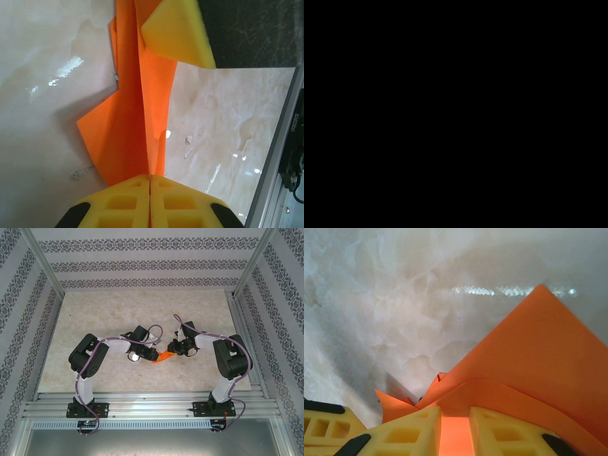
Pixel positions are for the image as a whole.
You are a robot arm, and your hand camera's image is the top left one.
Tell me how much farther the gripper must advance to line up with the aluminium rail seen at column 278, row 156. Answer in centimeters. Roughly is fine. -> The aluminium rail seen at column 278, row 156: 16 cm.
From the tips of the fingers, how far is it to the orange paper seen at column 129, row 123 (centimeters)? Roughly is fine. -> Roughly 3 cm.
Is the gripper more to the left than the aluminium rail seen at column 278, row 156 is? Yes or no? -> yes
